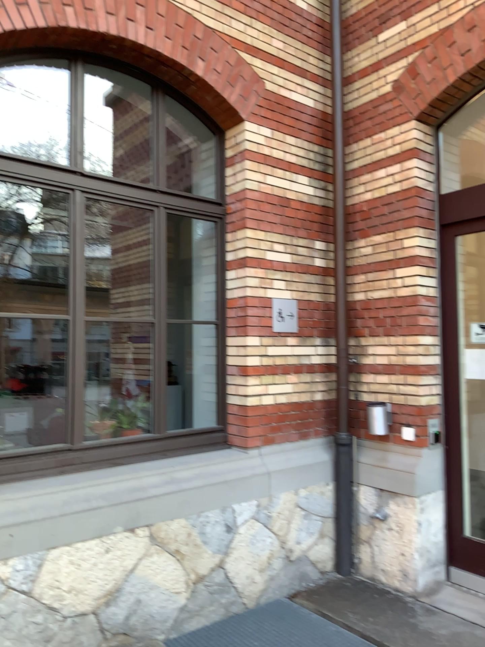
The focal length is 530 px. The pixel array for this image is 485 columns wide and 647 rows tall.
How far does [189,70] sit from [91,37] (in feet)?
2.24

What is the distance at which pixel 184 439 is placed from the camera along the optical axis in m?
3.71

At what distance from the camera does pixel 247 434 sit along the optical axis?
12.4 feet

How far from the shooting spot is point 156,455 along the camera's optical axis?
350 centimetres

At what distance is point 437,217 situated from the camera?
4016mm

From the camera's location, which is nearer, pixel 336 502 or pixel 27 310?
pixel 27 310

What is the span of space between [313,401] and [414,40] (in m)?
2.77

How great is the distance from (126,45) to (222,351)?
2.09m

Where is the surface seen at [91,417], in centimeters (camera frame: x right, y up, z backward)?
(-99, -66, -350)

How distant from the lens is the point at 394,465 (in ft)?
12.4

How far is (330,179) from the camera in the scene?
434 cm

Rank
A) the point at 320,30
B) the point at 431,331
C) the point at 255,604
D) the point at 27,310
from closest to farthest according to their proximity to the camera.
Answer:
the point at 27,310
the point at 255,604
the point at 431,331
the point at 320,30

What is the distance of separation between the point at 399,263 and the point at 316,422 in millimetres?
1374

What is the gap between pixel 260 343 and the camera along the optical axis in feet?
12.7

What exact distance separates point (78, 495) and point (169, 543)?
677 millimetres

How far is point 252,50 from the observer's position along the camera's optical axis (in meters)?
3.96

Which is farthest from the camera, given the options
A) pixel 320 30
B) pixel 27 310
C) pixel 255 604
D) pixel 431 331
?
pixel 320 30

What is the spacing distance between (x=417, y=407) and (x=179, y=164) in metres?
2.59

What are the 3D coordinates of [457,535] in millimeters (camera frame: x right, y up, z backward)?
(1538, -1563, -3807)

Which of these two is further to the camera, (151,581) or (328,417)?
(328,417)

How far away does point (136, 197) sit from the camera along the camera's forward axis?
11.8 feet

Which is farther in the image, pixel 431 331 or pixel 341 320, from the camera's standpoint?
pixel 341 320

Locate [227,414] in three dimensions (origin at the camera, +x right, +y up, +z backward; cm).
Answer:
(-10, -68, -373)
